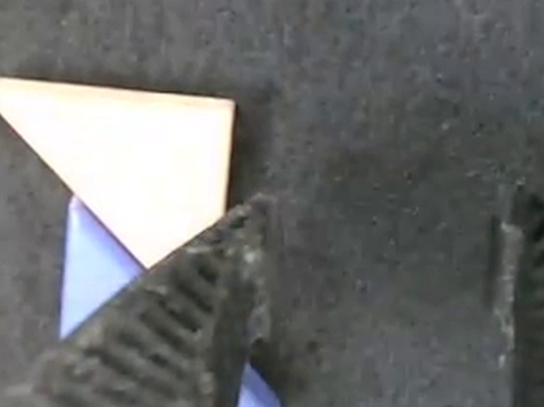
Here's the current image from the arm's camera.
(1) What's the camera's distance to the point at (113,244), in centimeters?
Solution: Approximately 13.5 centimeters.
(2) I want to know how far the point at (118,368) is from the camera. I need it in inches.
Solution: Maybe 3.9 inches.
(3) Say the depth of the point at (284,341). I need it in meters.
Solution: About 0.143 meters.
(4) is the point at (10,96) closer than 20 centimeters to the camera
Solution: Yes.
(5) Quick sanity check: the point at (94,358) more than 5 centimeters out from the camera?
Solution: Yes.
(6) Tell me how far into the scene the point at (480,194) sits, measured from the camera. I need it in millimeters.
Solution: The depth is 133 millimeters.
